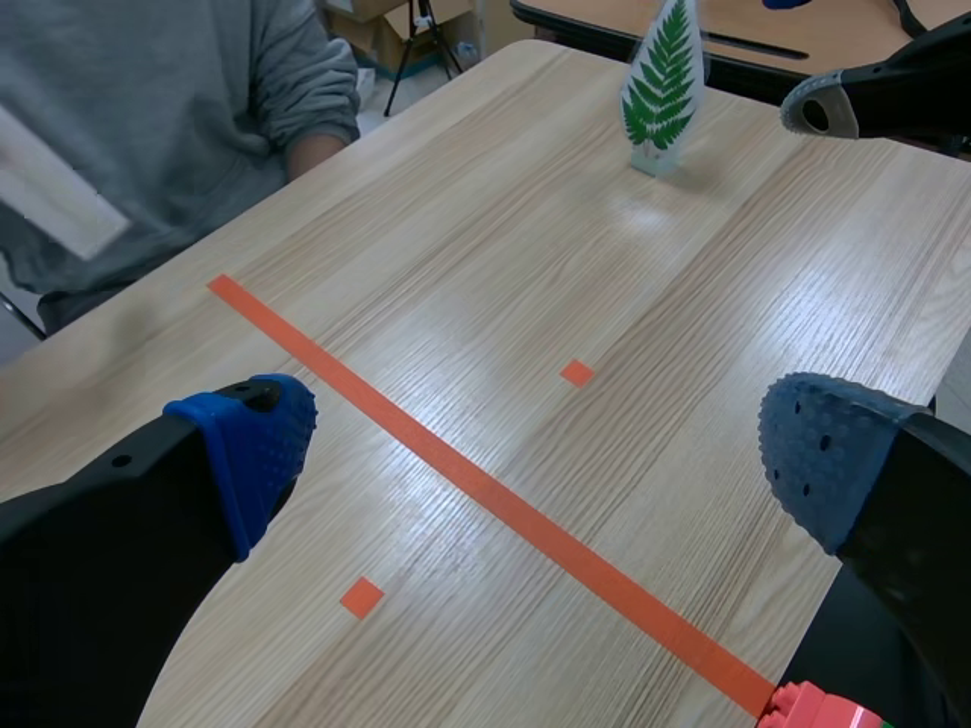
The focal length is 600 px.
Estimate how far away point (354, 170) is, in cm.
63.8
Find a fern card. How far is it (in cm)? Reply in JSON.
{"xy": [663, 76], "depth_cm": 53.3}
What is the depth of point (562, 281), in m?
0.51
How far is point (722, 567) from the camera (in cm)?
35.3
